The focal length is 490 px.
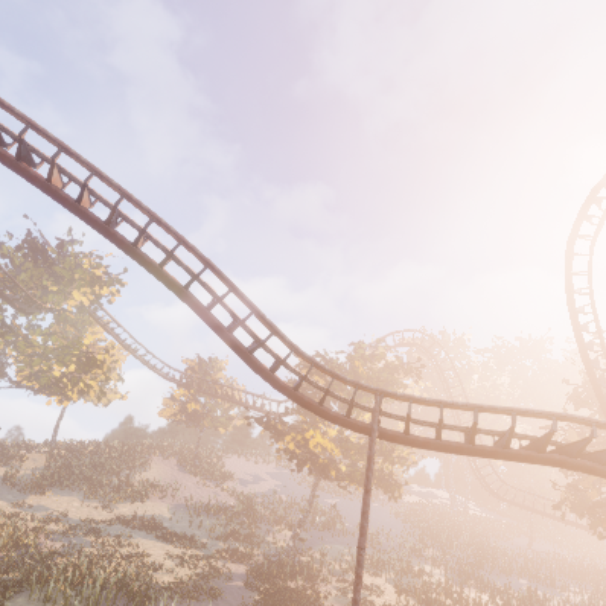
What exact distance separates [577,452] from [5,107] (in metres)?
17.2

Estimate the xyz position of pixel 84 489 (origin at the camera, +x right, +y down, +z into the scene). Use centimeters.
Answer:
(-1776, 1519, 4042)

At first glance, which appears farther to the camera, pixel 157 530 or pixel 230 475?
pixel 230 475

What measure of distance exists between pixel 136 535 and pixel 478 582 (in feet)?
83.2

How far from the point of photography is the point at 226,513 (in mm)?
41408

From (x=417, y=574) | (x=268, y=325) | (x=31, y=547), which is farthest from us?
(x=417, y=574)

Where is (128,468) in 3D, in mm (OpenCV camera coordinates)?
(-17180, 16327, 48909)

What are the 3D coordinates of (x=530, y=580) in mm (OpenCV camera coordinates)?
(18881, 22986, 40459)

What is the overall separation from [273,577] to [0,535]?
49.9 feet

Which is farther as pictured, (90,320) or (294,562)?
(90,320)

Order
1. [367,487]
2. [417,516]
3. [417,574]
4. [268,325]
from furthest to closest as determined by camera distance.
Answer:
[417,516] → [417,574] → [268,325] → [367,487]

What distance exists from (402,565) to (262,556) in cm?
991

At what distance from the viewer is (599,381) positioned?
74.6 ft

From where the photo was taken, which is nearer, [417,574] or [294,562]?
[294,562]

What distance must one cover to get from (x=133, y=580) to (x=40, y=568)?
4.41m

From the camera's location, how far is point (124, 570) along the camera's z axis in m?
25.6

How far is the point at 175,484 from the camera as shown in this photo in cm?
4435

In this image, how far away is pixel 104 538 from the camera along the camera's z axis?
103 ft

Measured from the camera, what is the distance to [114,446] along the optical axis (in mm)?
55072

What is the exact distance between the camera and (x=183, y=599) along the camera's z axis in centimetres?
2370

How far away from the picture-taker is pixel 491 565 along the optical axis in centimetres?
4225

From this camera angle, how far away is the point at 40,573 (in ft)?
74.1

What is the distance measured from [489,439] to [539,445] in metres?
62.1
